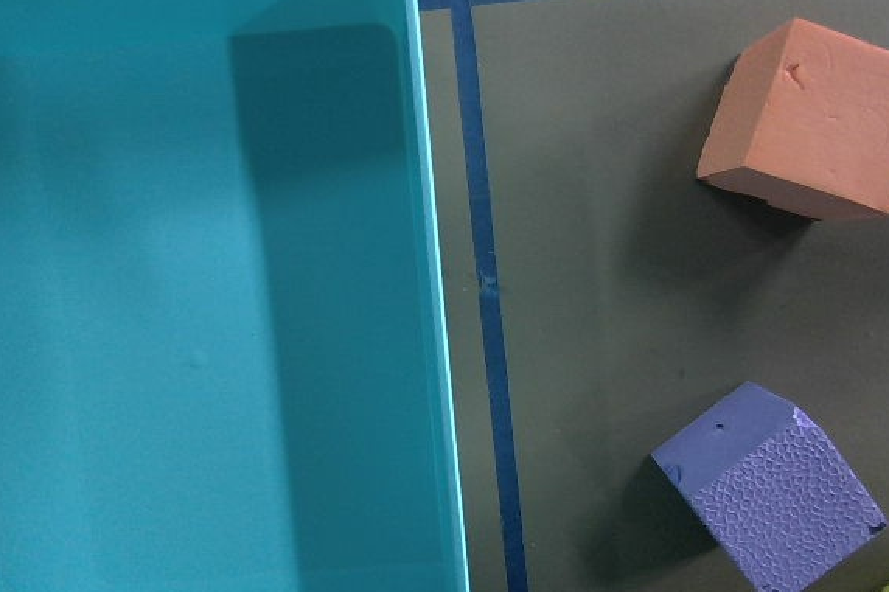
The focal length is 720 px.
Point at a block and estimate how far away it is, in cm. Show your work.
Location: (757, 470)
Endpoints: (712, 534), (831, 441)
Size in the image = sqrt((831 - 712)**2 + (534 - 441)**2) = 151 px
Actual size ~ 6.2 cm
Depth = focal length * actual size / size in the image = 720 * 6.2 / 151 = 29.6 cm
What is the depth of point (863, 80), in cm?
28.4
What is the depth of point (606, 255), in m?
0.35
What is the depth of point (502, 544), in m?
0.36
